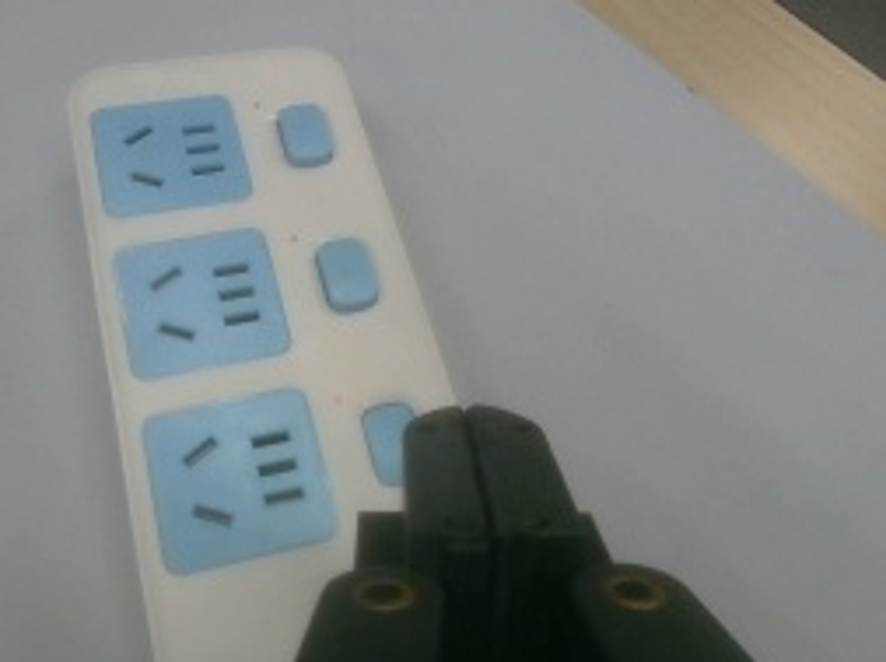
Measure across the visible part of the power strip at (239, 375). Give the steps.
Physical span ≈ 7.0 cm
Edge pixels: (115, 395), (437, 344)
Span in pixels = √((437 - 115)² + (395 - 344)²) = 326 px
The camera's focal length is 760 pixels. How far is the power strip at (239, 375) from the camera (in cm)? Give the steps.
Distance = focal length × physical span / span in pixels = 760 × 7.0 / 326 = 16.3 cm
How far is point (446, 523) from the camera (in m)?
0.086
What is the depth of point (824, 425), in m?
0.211
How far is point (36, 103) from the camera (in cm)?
22.1
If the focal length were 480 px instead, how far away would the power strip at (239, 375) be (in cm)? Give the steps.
Distance = focal length × physical span / span in pixels = 480 × 7.0 / 326 = 10.3 cm
